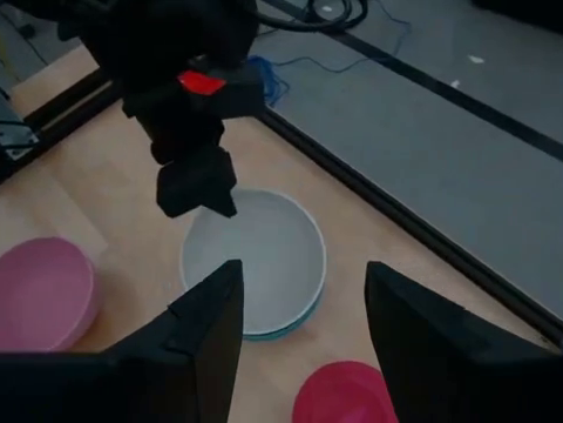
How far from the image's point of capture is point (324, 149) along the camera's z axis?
1.923 ft

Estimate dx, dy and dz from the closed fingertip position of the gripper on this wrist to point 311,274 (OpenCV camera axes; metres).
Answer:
(0.025, 0.045, 0.282)

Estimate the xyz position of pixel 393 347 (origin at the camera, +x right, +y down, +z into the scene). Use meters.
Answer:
(0.025, 0.030, 0.085)

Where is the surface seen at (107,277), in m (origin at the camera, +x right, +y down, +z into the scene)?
(-0.242, 0.092, 0.513)

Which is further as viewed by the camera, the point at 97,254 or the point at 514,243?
the point at 514,243

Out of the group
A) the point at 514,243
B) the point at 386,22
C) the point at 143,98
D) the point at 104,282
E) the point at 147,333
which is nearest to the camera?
the point at 147,333

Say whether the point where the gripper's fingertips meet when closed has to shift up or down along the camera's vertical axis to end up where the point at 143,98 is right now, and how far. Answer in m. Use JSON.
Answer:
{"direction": "up", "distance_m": 0.108}

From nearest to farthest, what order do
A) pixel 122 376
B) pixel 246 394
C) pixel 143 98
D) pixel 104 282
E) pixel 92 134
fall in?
pixel 122 376 → pixel 143 98 → pixel 246 394 → pixel 104 282 → pixel 92 134

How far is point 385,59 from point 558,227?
96.7 cm

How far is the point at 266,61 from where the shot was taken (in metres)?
1.77

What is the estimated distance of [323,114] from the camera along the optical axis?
5.245 feet

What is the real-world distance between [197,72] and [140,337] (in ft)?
0.82

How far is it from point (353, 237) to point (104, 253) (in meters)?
0.35

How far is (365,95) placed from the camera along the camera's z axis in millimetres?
1636

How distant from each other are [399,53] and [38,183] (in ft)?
5.32

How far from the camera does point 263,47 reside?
1.82 m

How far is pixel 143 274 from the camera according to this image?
51.4 centimetres

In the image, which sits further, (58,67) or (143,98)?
(58,67)

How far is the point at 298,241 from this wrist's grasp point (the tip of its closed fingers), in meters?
0.30

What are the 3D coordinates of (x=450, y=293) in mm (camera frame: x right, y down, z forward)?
(211, 102, 485)

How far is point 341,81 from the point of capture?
1681 millimetres

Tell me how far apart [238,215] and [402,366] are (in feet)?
1.16

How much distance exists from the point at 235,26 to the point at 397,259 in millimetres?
363

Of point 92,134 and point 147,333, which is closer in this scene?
point 147,333

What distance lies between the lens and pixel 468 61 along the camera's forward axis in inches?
66.80

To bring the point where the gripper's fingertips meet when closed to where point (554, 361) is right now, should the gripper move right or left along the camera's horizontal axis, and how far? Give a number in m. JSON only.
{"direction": "right", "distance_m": 0.026}

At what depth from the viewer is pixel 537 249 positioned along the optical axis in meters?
1.29
